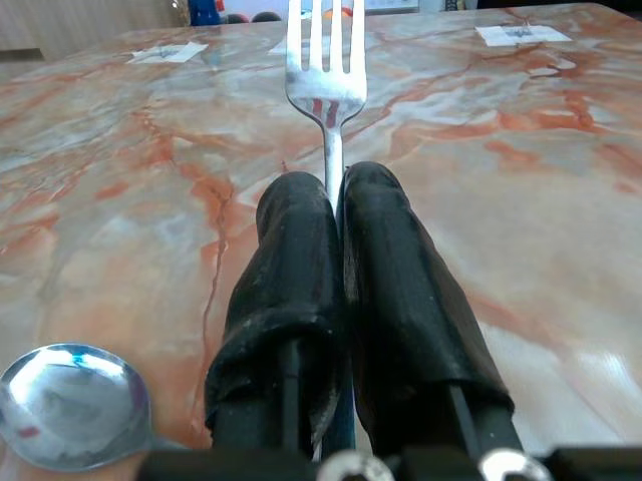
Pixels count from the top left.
From where the picture was taken, the surface at (157, 388) is about 6.5 in away.
The distance from the camera to the surface at (557, 273) is 7.7 in.
The distance from the camera to the surface at (567, 99) is 14.2 in.
Between the surface at (52, 95) and the surface at (619, 366), the greater distance from the camera belongs to the surface at (52, 95).
Looking at the surface at (25, 432) and the surface at (591, 183), what sits nearer the lens is the surface at (25, 432).
Straight-line distance, the surface at (25, 432) to the surface at (52, 95): 20.5 in.
